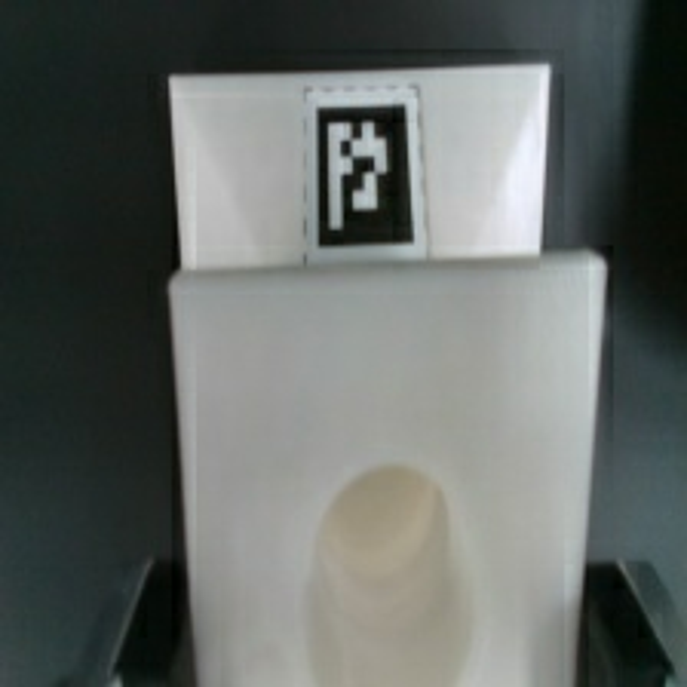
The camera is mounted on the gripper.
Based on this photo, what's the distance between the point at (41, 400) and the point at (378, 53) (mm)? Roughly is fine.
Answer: That's roughly 104 millimeters.
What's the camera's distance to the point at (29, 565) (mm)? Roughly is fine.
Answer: Its depth is about 139 millimeters.
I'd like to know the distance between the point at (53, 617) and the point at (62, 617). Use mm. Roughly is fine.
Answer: roughly 3 millimeters
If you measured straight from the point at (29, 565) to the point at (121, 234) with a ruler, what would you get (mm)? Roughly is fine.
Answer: It comes to 63 millimeters.
